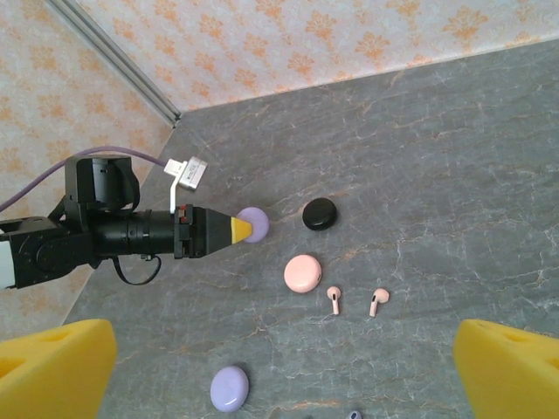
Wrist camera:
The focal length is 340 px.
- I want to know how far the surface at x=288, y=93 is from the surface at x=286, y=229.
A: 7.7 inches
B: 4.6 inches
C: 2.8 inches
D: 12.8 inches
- D
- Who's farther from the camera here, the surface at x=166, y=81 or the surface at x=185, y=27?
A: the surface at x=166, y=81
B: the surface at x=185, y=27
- A
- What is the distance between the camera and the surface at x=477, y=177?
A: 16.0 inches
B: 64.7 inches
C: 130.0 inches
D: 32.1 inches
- A
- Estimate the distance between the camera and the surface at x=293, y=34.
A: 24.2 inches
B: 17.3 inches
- A
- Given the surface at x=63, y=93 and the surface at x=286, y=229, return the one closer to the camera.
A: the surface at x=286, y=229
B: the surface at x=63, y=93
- A
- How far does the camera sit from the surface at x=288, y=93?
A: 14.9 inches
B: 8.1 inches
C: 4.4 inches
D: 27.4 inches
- D
